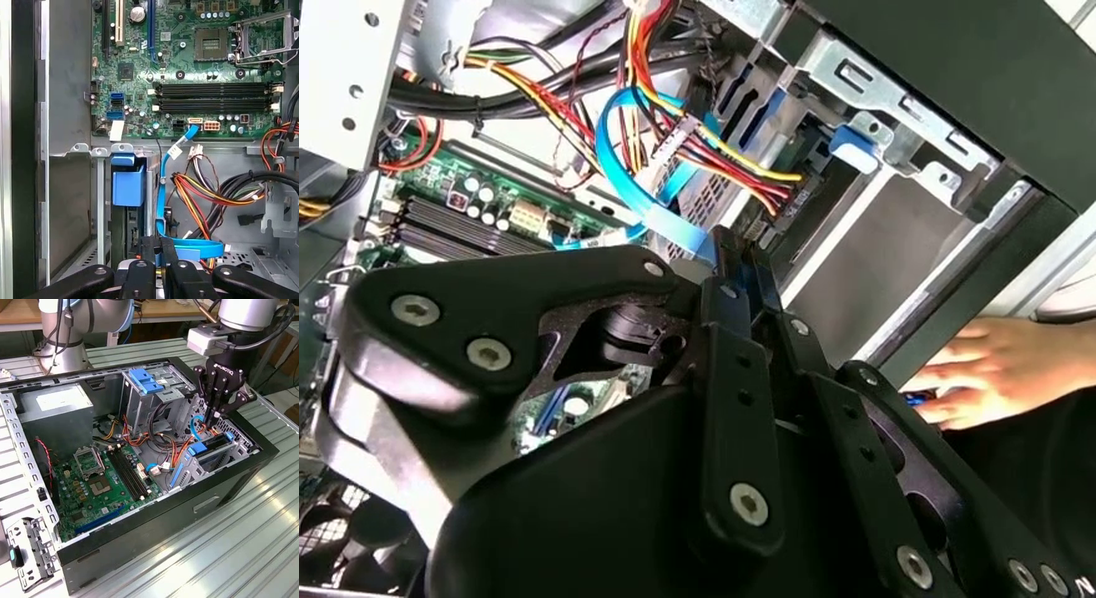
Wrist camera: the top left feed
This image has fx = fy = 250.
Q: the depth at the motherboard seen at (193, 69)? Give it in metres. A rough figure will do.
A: 0.32 m
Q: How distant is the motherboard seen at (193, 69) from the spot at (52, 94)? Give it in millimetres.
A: 179 mm
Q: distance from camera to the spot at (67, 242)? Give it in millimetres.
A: 263 mm
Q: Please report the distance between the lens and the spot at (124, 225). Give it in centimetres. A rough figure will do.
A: 19 cm
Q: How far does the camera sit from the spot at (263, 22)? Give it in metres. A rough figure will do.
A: 0.30 m
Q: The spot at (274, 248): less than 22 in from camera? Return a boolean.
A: true
